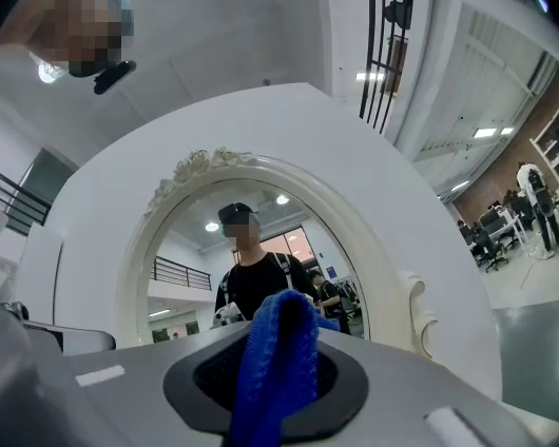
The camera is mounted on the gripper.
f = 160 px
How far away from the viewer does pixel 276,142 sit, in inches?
Close to 16.0 in.

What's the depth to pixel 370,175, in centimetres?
It's 32.0 cm away.

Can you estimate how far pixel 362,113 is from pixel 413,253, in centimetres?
~360.2 cm

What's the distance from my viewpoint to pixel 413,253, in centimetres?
That's 22.6 cm.

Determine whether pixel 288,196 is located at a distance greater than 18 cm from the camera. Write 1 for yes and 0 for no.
1

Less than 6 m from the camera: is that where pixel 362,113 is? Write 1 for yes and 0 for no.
1

